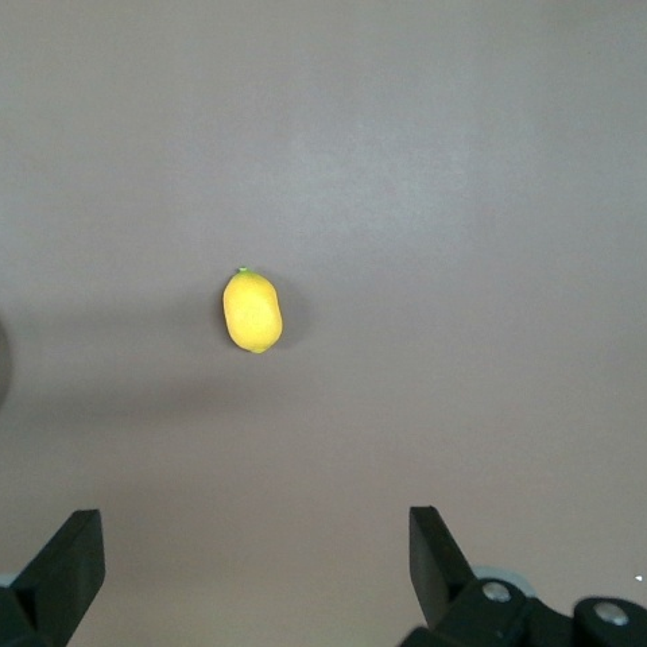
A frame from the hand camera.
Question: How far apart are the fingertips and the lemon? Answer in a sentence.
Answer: The distance separating the lemon from the fingertips is 15 in.

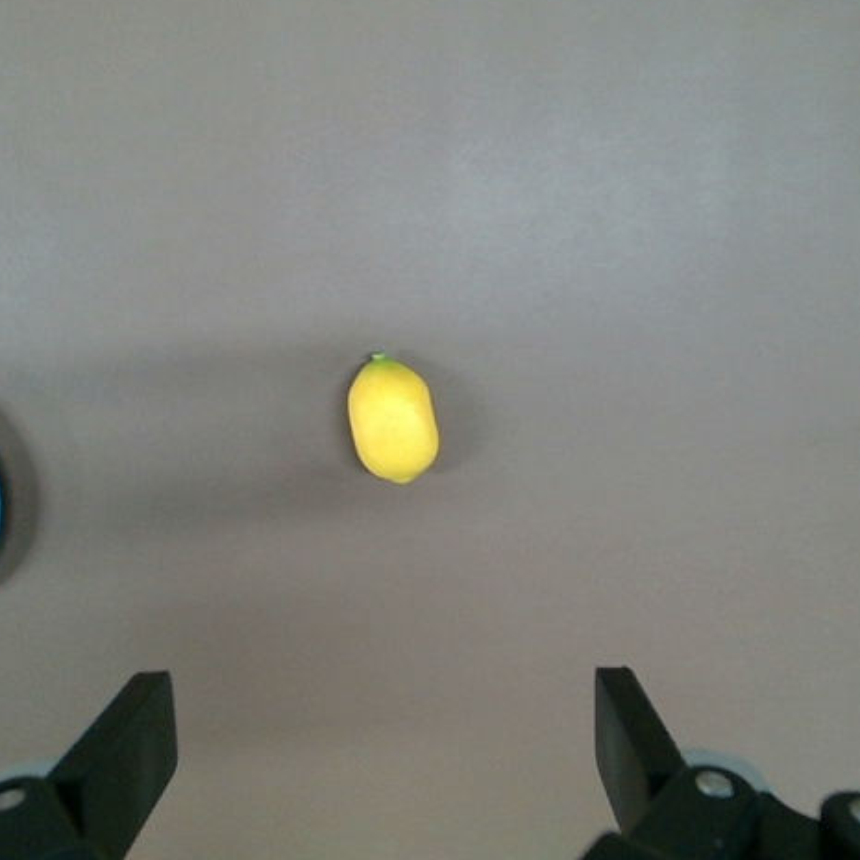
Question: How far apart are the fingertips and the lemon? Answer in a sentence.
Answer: The distance separating the lemon from the fingertips is 13 in.

